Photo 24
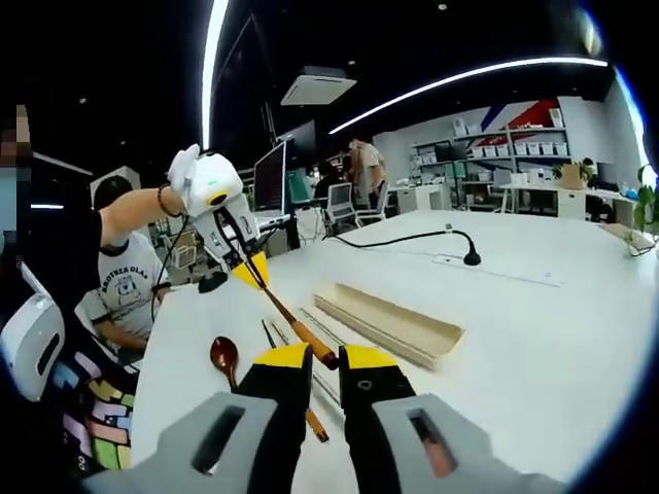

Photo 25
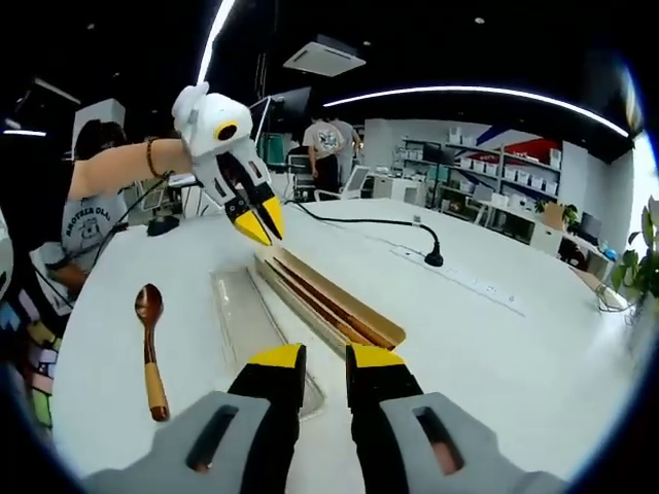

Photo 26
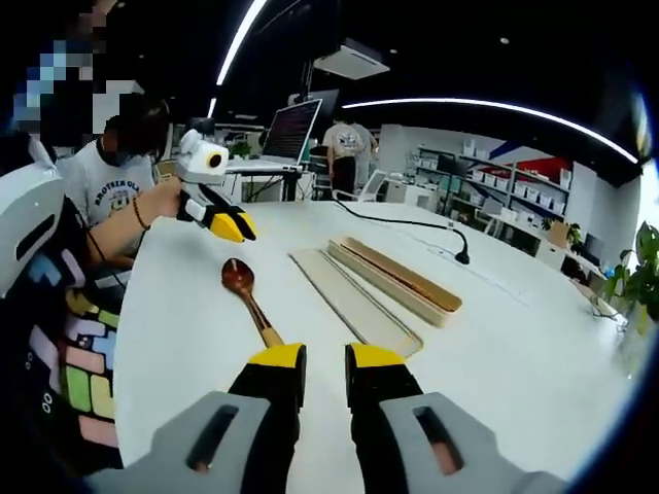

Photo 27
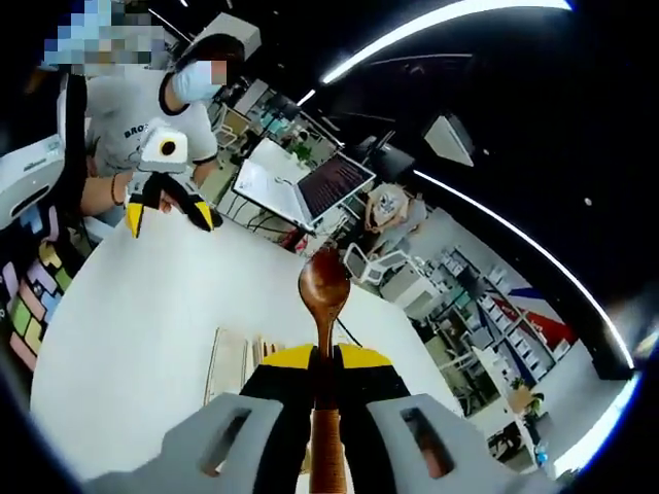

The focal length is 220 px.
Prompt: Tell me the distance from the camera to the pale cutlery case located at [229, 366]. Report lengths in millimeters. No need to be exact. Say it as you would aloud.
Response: Two hundred sixty-four millimetres

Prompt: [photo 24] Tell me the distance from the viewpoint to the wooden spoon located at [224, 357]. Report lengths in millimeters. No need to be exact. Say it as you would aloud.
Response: Two hundred twenty-one millimetres

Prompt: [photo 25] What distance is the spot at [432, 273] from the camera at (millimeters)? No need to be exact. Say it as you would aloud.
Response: Three hundred thirty-five millimetres

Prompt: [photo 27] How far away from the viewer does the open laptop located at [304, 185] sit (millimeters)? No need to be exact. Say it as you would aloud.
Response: Eight hundred twenty-three millimetres

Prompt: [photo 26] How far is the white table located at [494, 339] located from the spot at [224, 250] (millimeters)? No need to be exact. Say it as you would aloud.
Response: Four hundred fifteen millimetres

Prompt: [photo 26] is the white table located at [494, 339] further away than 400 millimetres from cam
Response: No

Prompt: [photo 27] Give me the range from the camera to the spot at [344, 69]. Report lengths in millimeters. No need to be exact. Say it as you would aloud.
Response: Two thousand eight hundred nineteen millimetres

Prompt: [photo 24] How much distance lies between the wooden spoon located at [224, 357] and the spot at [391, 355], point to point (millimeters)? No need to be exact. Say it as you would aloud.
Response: One hundred ninety-seven millimetres

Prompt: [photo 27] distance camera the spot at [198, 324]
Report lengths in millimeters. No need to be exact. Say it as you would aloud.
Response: Two hundred eighty-five millimetres

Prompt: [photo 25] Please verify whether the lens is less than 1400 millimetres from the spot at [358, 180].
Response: No

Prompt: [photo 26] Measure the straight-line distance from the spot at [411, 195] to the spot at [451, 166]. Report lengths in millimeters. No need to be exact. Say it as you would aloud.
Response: Nine hundred seventy-six millimetres

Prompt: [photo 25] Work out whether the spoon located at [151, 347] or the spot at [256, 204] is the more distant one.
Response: The spot at [256, 204]

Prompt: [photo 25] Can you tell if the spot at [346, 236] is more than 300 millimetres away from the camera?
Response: Yes

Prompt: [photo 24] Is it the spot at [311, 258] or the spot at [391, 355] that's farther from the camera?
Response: The spot at [311, 258]

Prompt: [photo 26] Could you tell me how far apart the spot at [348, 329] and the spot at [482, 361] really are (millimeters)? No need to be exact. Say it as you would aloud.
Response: One hundred fifty-seven millimetres

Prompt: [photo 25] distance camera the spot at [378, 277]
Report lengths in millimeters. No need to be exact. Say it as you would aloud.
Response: Three hundred nineteen millimetres

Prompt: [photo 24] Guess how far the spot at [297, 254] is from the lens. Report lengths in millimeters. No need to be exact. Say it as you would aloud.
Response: Six hundred eighty-two millimetres

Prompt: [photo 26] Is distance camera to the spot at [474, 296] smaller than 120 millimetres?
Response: No

